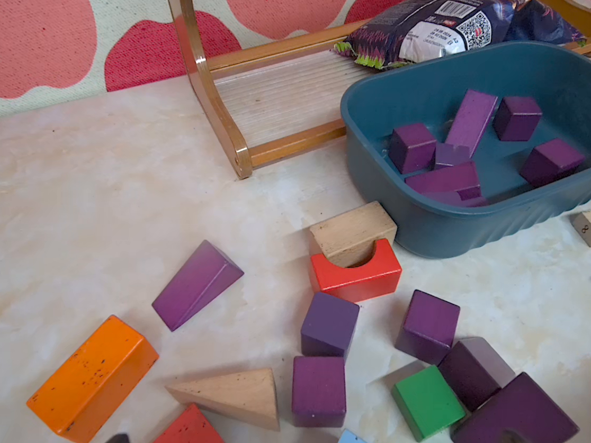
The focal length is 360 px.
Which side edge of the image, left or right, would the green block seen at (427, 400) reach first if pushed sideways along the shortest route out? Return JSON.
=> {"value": "right"}
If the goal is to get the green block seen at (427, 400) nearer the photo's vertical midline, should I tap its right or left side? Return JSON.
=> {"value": "right"}
